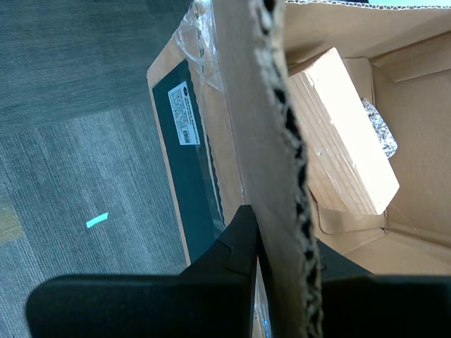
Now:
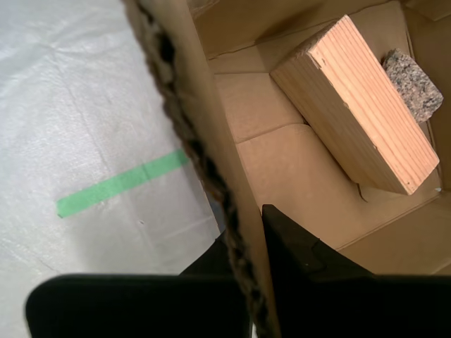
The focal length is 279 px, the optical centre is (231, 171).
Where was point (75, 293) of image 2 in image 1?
on the gripper
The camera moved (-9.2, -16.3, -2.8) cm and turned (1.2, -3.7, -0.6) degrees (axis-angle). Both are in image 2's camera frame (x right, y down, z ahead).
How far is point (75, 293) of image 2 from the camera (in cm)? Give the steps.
Same point in image 1: it moves with the camera, so can't triangulate
Depth by eye ≈ 3.5 cm
